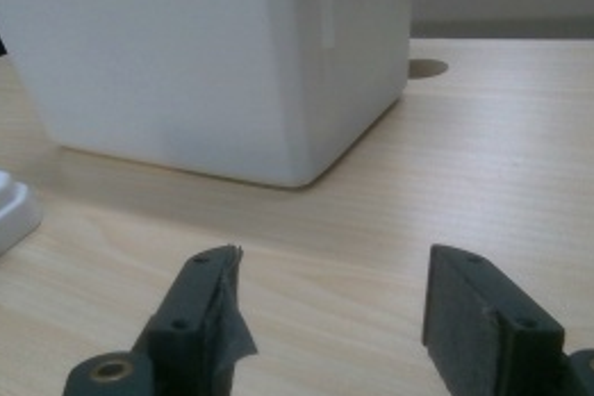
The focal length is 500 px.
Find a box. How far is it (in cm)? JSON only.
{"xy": [203, 69], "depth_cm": 24.2}
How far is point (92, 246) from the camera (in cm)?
25.0
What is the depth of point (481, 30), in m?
1.52
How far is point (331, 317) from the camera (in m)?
0.19
